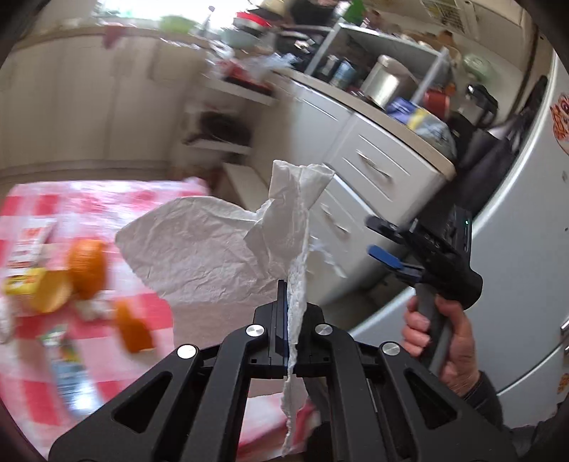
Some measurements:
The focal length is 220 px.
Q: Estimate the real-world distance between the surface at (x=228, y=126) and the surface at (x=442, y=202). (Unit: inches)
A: 39.2 inches
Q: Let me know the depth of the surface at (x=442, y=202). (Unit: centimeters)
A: 53.4 centimeters
